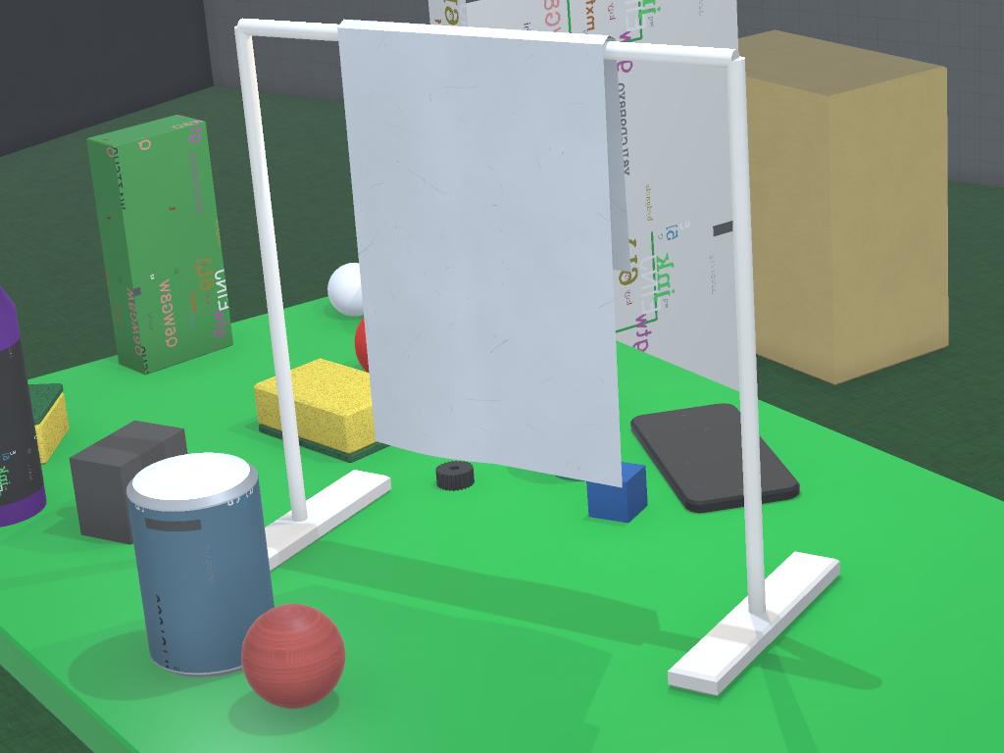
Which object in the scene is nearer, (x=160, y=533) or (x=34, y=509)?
(x=160, y=533)

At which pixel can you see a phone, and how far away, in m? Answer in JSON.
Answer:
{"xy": [709, 457], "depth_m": 1.511}

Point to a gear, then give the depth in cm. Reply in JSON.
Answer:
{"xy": [455, 476], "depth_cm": 150.8}

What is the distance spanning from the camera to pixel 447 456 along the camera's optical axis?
135.4cm

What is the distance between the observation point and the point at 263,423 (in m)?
1.626

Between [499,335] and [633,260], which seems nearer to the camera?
[499,335]

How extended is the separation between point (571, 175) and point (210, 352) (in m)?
0.617

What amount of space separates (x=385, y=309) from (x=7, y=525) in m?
0.337

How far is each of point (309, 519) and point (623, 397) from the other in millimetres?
290

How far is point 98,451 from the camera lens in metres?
1.477

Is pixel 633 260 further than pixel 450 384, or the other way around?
pixel 633 260

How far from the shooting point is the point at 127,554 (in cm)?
145.7

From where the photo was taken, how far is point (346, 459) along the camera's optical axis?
1569 mm

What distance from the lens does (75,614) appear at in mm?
1382

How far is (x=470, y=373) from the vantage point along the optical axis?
1327mm

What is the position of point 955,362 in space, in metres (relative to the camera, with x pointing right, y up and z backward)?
(0.768, 0.024, -3.874)

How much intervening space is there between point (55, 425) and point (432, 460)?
0.280 m

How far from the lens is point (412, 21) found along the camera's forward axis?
564.8 centimetres

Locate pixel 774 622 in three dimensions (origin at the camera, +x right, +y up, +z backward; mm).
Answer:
(152, -138, -1281)
